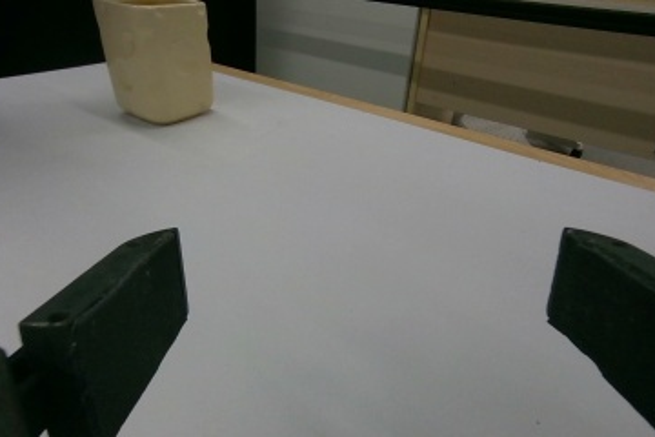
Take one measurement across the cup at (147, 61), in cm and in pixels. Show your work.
Physical size ≈ 10.0 cm
Edges: (106, 61), (211, 61)
Size in the image = 211 - 106 = 105 px
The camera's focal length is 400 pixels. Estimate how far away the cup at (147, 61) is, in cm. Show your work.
Distance = focal length × physical size / size in the image = 400 × 10.0 / 105 = 38.1 cm
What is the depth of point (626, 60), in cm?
112.2
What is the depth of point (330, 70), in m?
1.64
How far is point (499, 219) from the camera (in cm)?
29.1
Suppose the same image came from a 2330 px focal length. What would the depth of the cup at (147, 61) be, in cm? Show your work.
Distance = focal length × physical size / size in the image = 2330 × 10.0 / 105 = 221.9 cm
